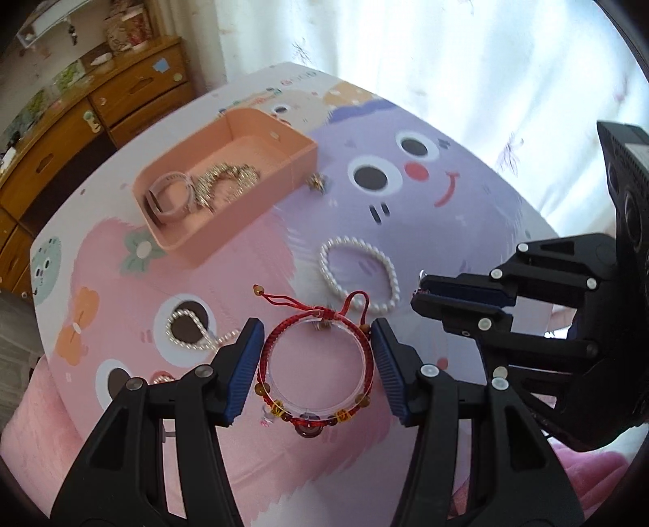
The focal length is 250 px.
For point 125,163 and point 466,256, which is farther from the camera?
point 125,163

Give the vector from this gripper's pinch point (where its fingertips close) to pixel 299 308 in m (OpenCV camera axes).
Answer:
(-0.016, 0.011, 0.078)

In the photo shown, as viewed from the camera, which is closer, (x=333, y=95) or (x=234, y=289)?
(x=234, y=289)

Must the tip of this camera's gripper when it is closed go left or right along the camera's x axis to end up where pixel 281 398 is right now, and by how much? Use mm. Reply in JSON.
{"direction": "left", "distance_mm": 19}

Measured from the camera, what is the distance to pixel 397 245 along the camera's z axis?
24.1 cm

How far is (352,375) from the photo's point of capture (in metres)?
0.188

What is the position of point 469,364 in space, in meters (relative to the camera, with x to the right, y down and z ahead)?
(0.145, 0.105, 0.191)

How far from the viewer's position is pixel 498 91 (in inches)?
8.47

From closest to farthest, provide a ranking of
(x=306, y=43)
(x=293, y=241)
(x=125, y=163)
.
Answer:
(x=293, y=241), (x=125, y=163), (x=306, y=43)

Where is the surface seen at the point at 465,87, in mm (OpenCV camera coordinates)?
(211, -239, 251)

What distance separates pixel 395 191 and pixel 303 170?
0.107 meters

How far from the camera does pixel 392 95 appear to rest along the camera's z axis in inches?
13.83

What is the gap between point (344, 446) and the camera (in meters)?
0.160

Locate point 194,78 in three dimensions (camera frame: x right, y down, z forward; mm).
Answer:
(-441, -624, 641)

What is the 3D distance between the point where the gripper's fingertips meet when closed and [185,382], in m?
0.078

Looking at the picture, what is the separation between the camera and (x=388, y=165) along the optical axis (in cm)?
29.0

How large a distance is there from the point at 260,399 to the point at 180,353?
0.082 metres

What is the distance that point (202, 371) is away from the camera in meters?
0.074

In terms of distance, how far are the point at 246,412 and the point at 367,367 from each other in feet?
0.405

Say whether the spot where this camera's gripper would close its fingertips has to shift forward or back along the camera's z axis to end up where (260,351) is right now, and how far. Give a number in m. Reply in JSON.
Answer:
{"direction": "back", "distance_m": 0.022}

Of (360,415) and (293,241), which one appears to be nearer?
(360,415)

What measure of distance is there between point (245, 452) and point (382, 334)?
6.45 inches

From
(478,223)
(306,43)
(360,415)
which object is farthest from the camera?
(306,43)

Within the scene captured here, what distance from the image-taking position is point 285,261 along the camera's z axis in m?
0.229

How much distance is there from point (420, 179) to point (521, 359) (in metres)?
0.252

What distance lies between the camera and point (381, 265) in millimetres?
231

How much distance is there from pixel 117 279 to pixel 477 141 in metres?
0.521
